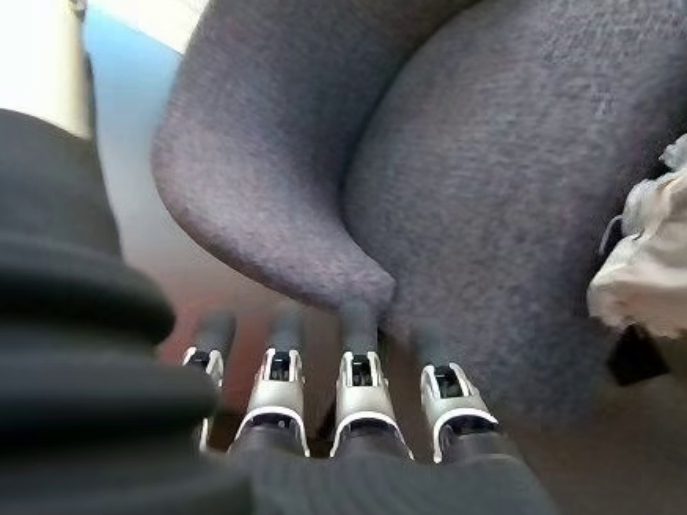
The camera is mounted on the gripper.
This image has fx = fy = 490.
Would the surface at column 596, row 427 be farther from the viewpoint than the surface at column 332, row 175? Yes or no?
No.
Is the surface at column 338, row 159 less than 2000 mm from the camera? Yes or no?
Yes.
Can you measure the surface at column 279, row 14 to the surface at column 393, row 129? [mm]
321 mm.
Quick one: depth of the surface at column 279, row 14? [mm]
896 mm.
